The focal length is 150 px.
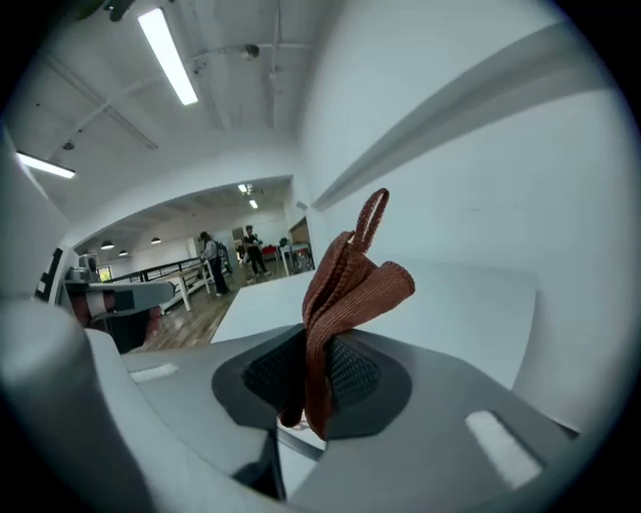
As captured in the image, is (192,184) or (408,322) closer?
(408,322)

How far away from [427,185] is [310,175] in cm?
172.4

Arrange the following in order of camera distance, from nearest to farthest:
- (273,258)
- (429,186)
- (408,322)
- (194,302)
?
(408,322)
(429,186)
(194,302)
(273,258)

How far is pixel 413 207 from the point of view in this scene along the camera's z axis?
2.635 ft

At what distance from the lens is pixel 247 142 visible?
212.7cm

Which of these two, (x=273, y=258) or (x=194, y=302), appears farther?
(x=273, y=258)

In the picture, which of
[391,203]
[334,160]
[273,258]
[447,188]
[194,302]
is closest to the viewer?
[447,188]

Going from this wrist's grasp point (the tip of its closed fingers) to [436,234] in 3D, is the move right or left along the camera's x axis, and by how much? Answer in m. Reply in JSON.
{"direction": "right", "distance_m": 0.632}

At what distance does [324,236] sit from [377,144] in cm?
183.8

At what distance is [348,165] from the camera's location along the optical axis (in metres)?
1.097

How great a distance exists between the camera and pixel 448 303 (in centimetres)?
34.2

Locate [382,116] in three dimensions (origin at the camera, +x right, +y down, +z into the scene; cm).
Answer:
(33.9, -74.3, 62.6)

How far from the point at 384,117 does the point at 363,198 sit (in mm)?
698

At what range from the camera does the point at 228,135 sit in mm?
2011

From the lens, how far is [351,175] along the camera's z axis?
1313mm

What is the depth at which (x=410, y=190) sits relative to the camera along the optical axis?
78.6cm

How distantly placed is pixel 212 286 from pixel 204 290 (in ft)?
1.044

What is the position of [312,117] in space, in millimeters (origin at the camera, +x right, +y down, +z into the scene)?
(-83, -1593, 1434)

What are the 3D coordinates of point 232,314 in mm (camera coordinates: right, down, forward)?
(-335, 236, 511)

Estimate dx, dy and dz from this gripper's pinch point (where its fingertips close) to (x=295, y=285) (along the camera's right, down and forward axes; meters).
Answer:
(-0.119, 0.116, 0.665)

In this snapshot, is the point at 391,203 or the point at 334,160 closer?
the point at 391,203

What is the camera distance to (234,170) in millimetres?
2141

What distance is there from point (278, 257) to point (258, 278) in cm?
176.4

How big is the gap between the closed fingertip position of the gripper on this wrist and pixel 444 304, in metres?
0.439

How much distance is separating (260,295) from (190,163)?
2847 millimetres

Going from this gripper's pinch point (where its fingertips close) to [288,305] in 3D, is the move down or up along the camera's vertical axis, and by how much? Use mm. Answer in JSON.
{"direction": "down", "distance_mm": 142}

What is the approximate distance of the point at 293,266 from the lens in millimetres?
3614
